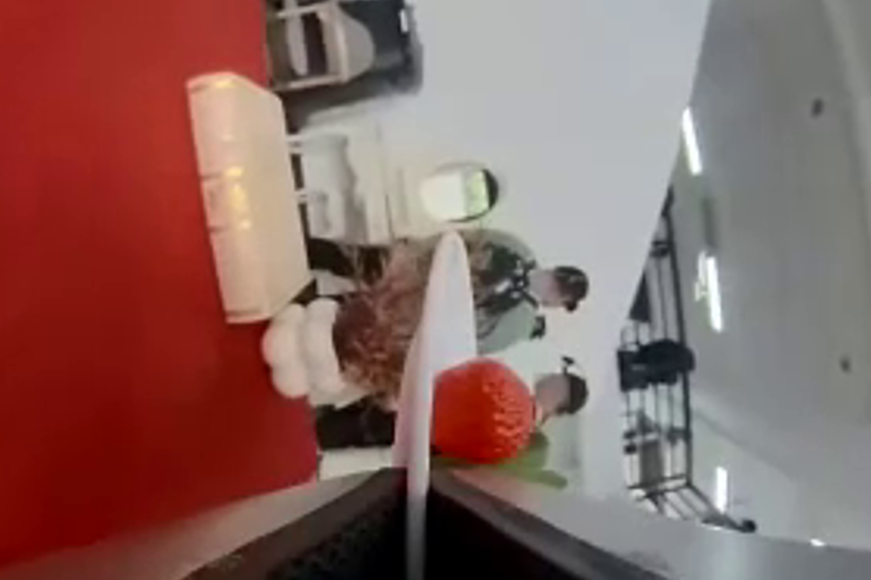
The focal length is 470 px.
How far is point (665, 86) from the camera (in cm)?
331.6
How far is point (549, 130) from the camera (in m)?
3.298
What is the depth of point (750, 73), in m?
4.920
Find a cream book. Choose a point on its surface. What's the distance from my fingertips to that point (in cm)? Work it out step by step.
Where the fingertips would meet: at (436, 458), depth ≈ 11.0 cm
Cream book: at (233, 195), depth ≈ 39.0 cm
Ahead = object depth - fingertip depth = 39.0 - 11.0 = 28.0 cm
Right of the fingertips ≈ -15.3 cm
Down from the fingertips ≈ -9.1 cm
Straight-line distance = √(ahead² + right² + down²) = √(28.0² + (-15.3)² + (-9.1)²) = 33.2 cm
